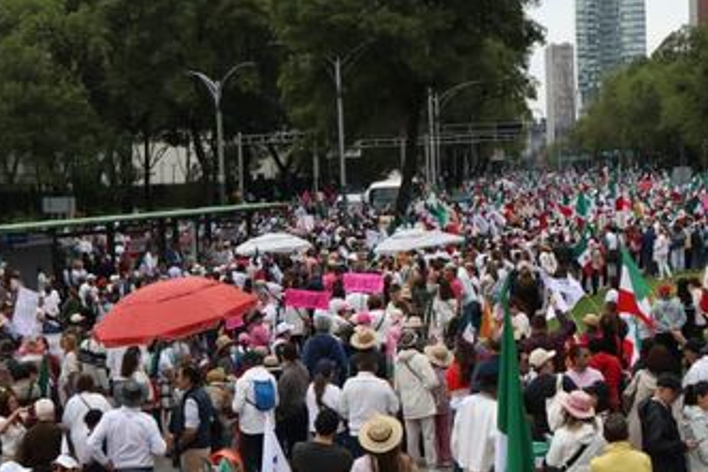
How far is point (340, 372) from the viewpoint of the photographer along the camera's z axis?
1425 centimetres

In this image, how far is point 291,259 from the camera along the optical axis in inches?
1297

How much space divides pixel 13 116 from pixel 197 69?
29.2ft

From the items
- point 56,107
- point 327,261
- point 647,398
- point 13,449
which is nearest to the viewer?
point 647,398

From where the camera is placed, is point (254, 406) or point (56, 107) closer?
point (254, 406)

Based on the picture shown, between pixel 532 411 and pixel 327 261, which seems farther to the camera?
pixel 327 261

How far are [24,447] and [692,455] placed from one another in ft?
15.6

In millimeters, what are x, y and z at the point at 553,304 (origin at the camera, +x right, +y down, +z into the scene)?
(2636, 901, 19822)

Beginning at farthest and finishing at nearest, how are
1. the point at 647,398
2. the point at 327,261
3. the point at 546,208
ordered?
the point at 546,208, the point at 327,261, the point at 647,398

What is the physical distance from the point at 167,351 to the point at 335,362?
2867 mm

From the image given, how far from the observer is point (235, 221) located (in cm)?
4547

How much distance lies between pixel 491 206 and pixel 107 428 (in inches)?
1486

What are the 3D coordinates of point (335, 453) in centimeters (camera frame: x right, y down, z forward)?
(-11, 135, 930)

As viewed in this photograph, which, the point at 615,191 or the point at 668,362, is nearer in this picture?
the point at 668,362

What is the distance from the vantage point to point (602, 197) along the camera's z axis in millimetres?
56303

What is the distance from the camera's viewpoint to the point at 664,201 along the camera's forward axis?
50.3 metres

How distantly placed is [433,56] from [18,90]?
15985 millimetres

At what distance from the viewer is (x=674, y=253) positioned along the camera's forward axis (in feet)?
117

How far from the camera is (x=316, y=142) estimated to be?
209 feet

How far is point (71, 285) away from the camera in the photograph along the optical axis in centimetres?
2884

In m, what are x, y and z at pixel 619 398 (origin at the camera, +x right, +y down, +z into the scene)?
(2.15, 1.31, 12.09)

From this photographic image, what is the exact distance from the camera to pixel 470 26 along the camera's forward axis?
55.9m

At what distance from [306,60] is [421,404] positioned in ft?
149
